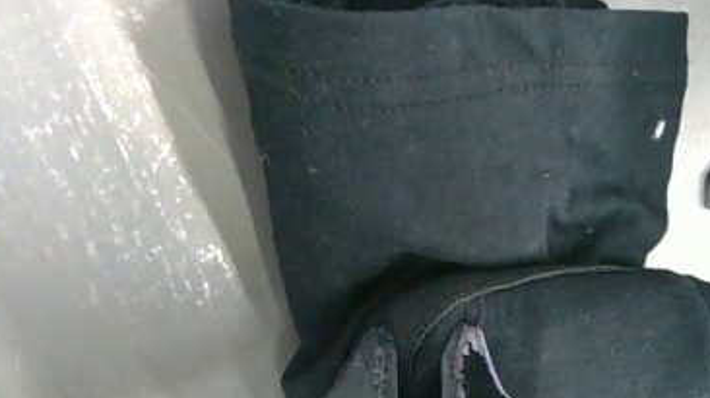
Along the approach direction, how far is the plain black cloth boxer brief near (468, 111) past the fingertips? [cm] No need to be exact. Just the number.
3

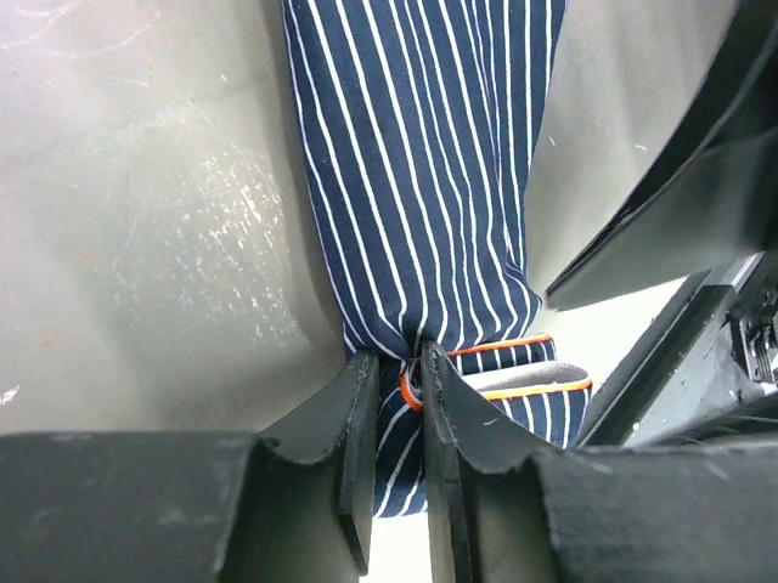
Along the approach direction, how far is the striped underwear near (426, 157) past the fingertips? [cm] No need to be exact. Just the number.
4

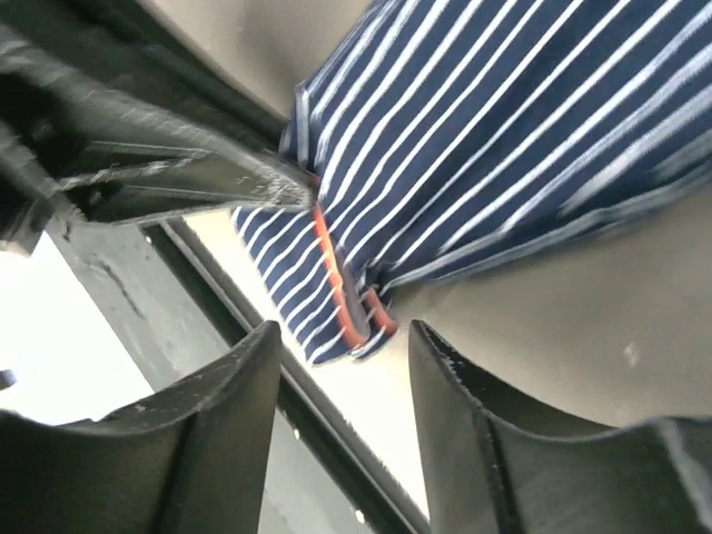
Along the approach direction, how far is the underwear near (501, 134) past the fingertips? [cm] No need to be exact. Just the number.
2

